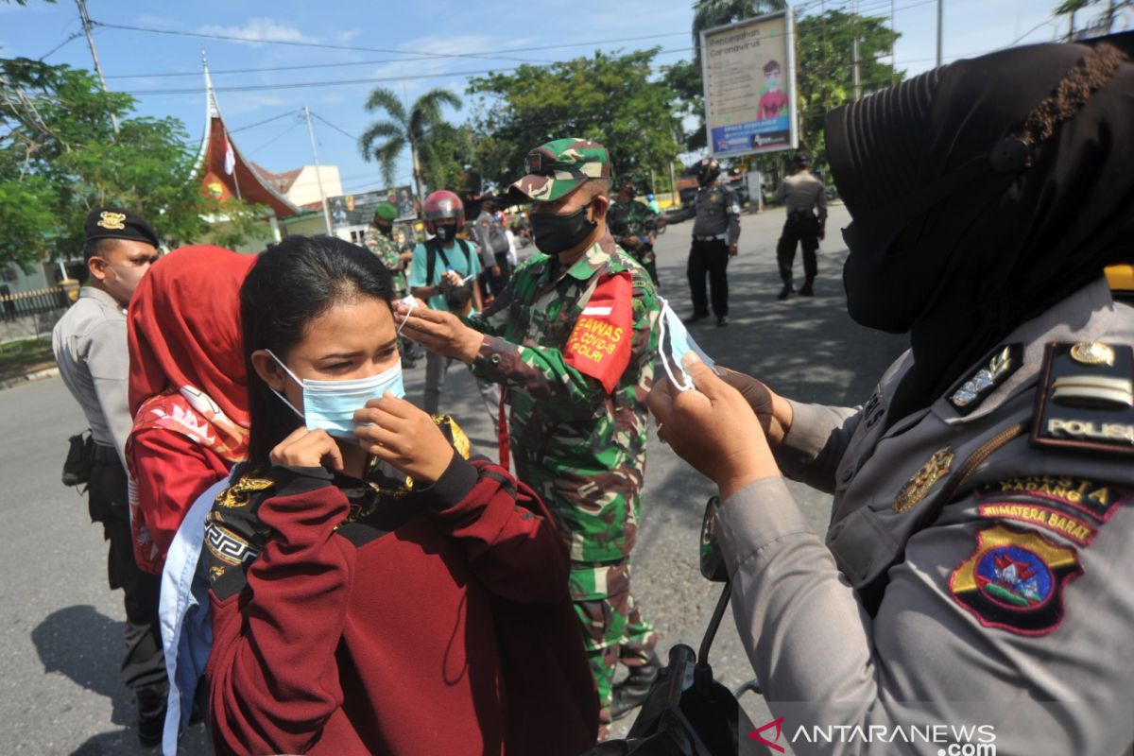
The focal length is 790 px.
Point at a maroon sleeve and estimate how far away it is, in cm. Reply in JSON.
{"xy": [500, 530], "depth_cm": 106.4}
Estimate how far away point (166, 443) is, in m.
1.296
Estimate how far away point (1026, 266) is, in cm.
75.1
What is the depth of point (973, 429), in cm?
73.6
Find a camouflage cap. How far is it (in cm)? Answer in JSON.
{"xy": [560, 169], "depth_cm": 165.2}
